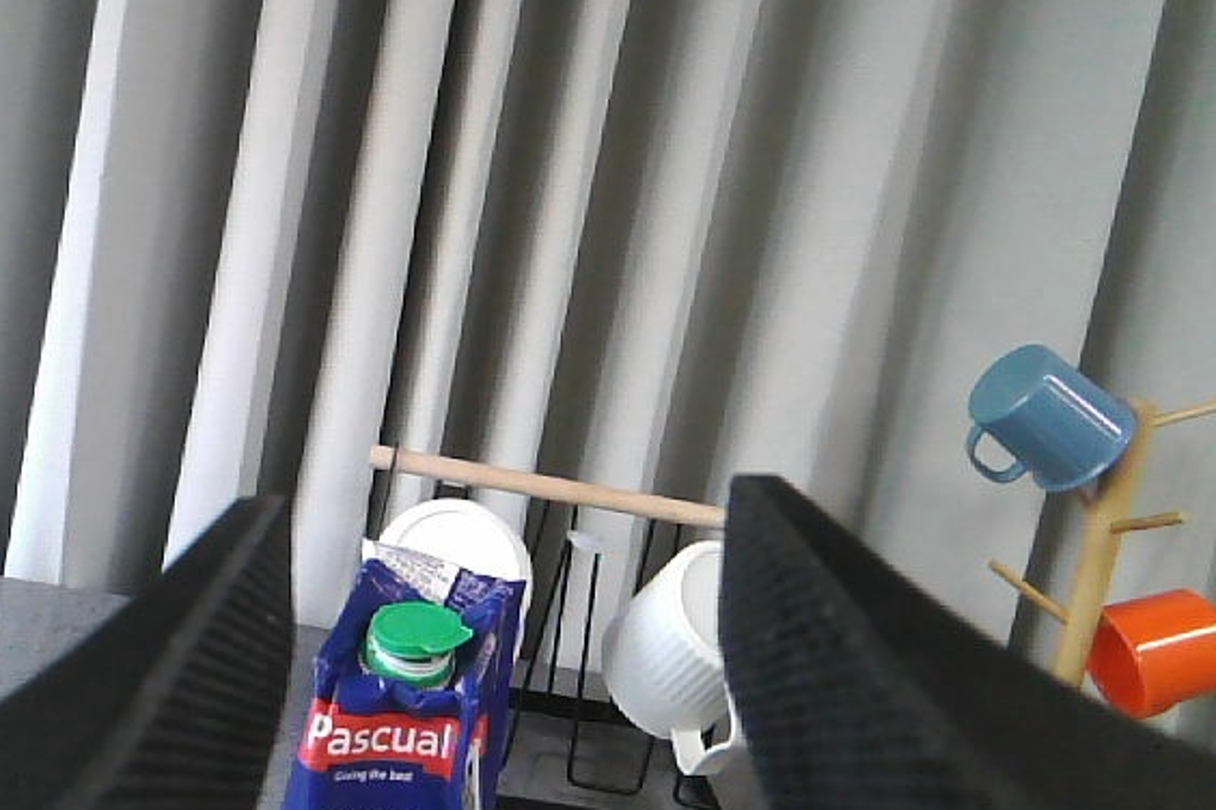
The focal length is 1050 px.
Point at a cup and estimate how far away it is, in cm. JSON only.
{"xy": [1066, 427], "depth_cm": 67.6}
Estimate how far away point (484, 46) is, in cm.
72.9
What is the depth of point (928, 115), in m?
0.745
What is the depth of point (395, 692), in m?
0.340
